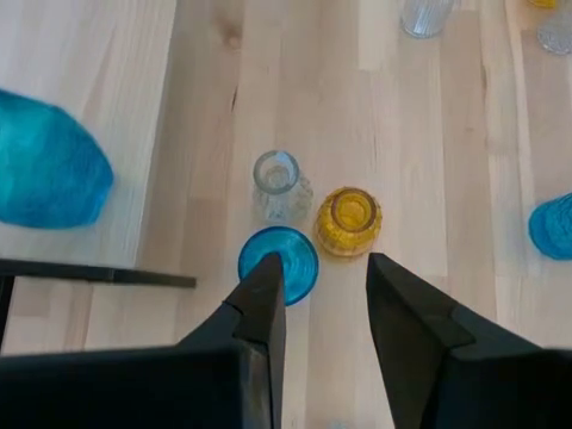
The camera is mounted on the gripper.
**Question:** What's the depth to the teal vase at (298, 263), in centimetres? Spell it out.
**Answer:** thirty-three centimetres

**Question:** what is distance of the amber vase at (348, 223) to the camera
Use centimetres. Spell it out.
**Answer:** thirty-two centimetres

**Question:** the depth at pixel (567, 51), in centimetres? Spell it out.
**Answer:** forty-four centimetres

**Question:** How far does pixel (107, 219) lie from the point of view of this shot, in centimetres? Spell it out.
**Answer:** twenty-eight centimetres

**Question:** depth check: pixel (317, 69) vs pixel (75, 241), which is farther
**Answer:** pixel (317, 69)

